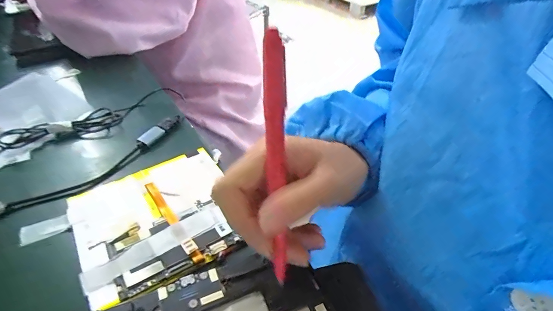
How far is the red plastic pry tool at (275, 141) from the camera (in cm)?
17.1
